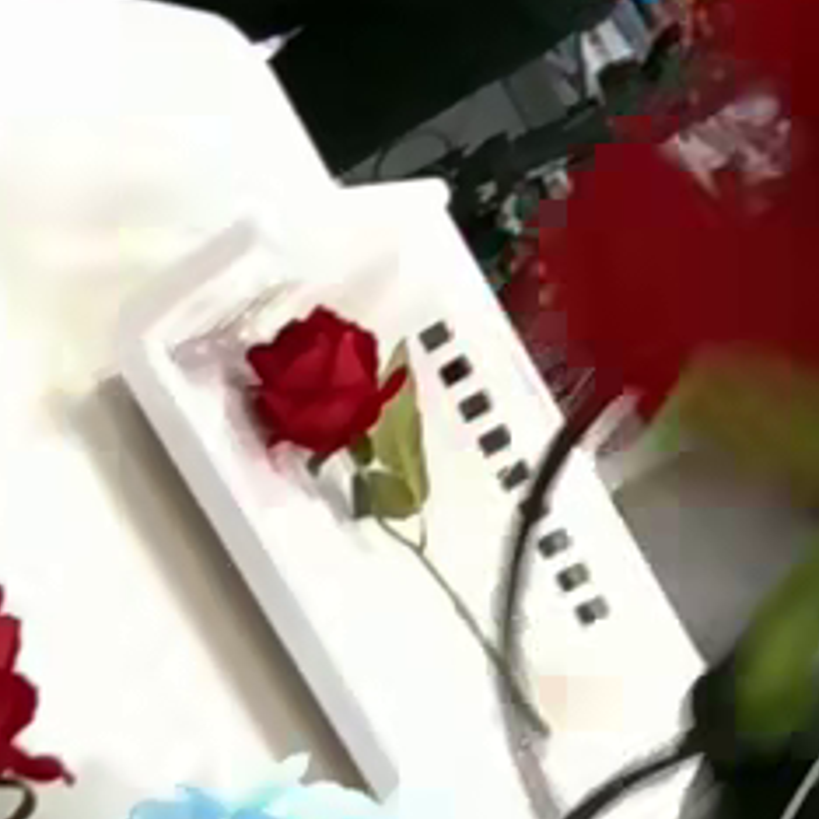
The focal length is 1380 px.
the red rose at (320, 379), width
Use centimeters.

7.6

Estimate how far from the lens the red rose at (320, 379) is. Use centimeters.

72.4

